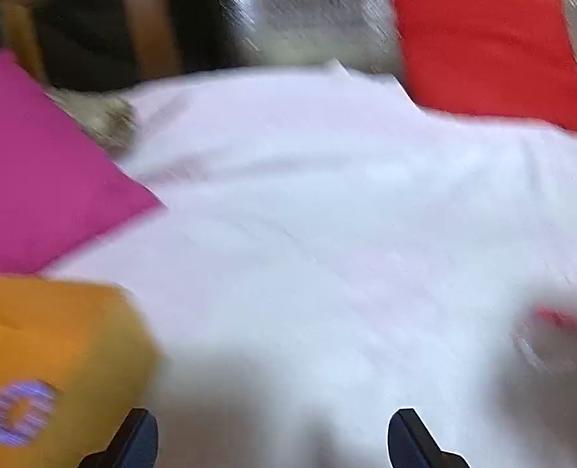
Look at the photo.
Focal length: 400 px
[INFO] the point at (117, 124) z distance from camera (cm): 47.1
[INFO] the point at (447, 75) z distance from camera (cm): 68.4
[INFO] the point at (387, 84) z distance from camera (cm): 57.5
[INFO] the point at (94, 93) z distance from camera (cm): 81.1
